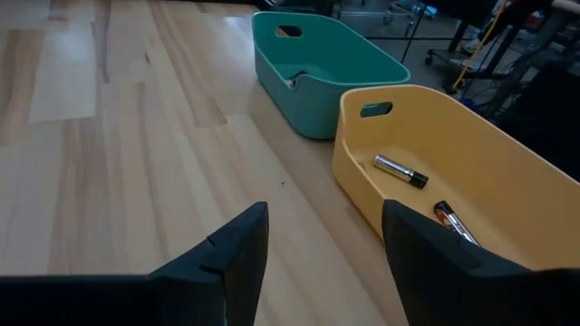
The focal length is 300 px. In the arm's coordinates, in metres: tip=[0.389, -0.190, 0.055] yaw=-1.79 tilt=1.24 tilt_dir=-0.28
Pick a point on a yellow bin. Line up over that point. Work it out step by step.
Yellow bin: pixel (349, 172)
Going straight down, the gripper lands at: (290, 297)
Gap right in the image ~ 0.031 m
Gap up in the image ~ 0.066 m
Image right, in the arm's axes = (cos(yaw), sin(yaw)) = (cos(-1.79), sin(-1.79)) = (-0.217, -0.976)
Image up, in the arm's axes = (-sin(yaw), cos(yaw)) = (0.976, -0.217)
Move = gap right * image right + gap up * image up = 0.031 * (-0.217, -0.976) + 0.066 * (0.976, -0.217) = (0.058, -0.045) m
Target = tip + move = (0.389, -0.190) + (0.058, -0.045) = (0.447, -0.235) m
Distance to move = sqrt(0.058**2 + (-0.045)**2) = 0.073 m
Lined up to begin with (within 0.02 m)? 0.073 >= 0.02, so no
